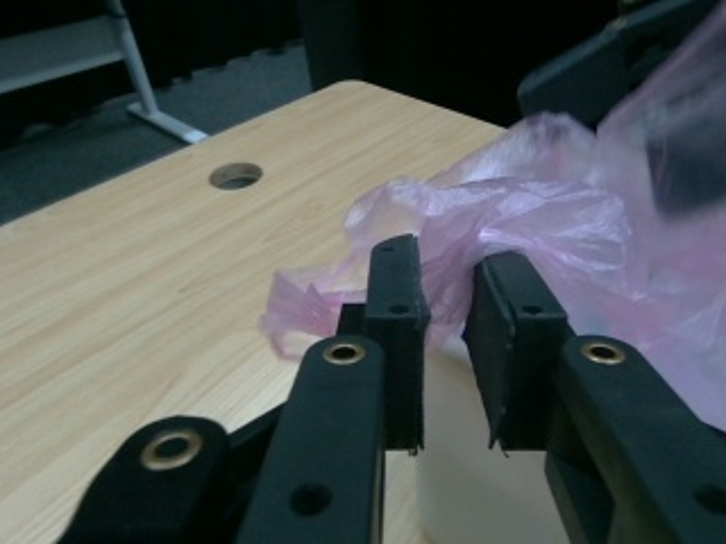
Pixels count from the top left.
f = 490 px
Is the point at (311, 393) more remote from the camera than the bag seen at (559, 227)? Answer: No.
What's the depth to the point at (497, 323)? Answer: It's roughly 0.082 meters from the lens.
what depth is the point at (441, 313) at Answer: Roughly 0.102 meters from the viewpoint.
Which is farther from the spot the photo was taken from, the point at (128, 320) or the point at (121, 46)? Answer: I think the point at (121, 46).
